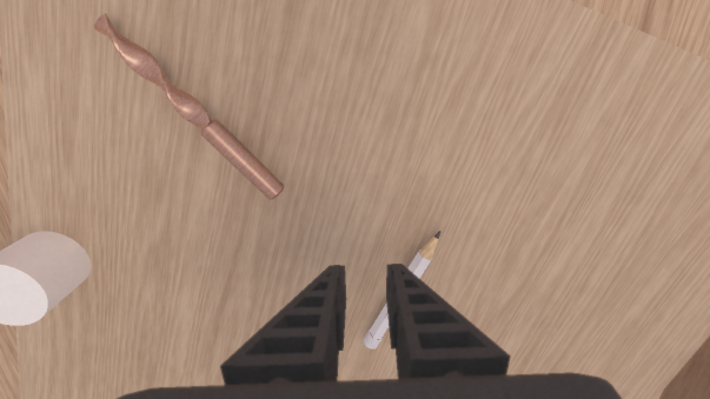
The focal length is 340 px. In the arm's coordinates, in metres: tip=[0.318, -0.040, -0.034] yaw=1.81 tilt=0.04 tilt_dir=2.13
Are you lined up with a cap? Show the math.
Cap: at (39, 276)
Where the gripper would land: (360, 211)
Error right in the image: about -0.142 m
Error up in the image: about -0.013 m
Image right, in the arm's axes = (cos(yaw), sin(yaw)) = (cos(1.81), sin(1.81)) = (-0.237, 0.972)
Image up, in the arm's axes = (-sin(yaw), cos(yaw)) = (-0.972, -0.237)
Move = error right * image right + error up * image up = -0.142 * (-0.237, 0.972) + (-0.013) * (-0.972, -0.237) = (0.046, -0.135) m
Target = tip + move = (0.318, -0.040) + (0.046, -0.135) = (0.364, -0.175) m
Distance to move = sqrt(0.046^2 + (-0.135)^2) = 0.143 m
Lined up (within 0.02 m)? 0.143 >= 0.02, so no
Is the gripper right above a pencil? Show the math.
Pencil: at (417, 268)
Where the gripper would land: (360, 211)
Error right in the image: about 0.030 m
Error up in the image: about -0.031 m
Image right, in the arm's axes = (cos(yaw), sin(yaw)) = (cos(1.81), sin(1.81)) = (-0.237, 0.972)
Image up, in the arm's axes = (-sin(yaw), cos(yaw)) = (-0.972, -0.237)
Move = error right * image right + error up * image up = 0.030 * (-0.237, 0.972) + (-0.031) * (-0.972, -0.237) = (0.023, 0.037) m
Target = tip + move = (0.318, -0.040) + (0.023, 0.037) = (0.341, -0.003) m
Distance to move = sqrt(0.023^2 + 0.037^2) = 0.044 m
Lined up (within 0.02 m)? 0.044 >= 0.02, so no
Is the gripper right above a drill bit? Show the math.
Drill bit: at (192, 111)
Where the gripper would land: (360, 211)
Error right in the image: about -0.071 m
Error up in the image: about 0.054 m
Image right, in the arm's axes = (cos(yaw), sin(yaw)) = (cos(1.81), sin(1.81)) = (-0.237, 0.972)
Image up, in the arm's axes = (-sin(yaw), cos(yaw)) = (-0.972, -0.237)
Move = error right * image right + error up * image up = -0.071 * (-0.237, 0.972) + 0.054 * (-0.972, -0.237) = (-0.036, -0.082) m
Target = tip + move = (0.318, -0.040) + (-0.036, -0.082) = (0.282, -0.122) m
Distance to move = sqrt((-0.036)^2 + (-0.082)^2) = 0.090 m
Lined up (within 0.02 m)? 0.090 >= 0.02, so no
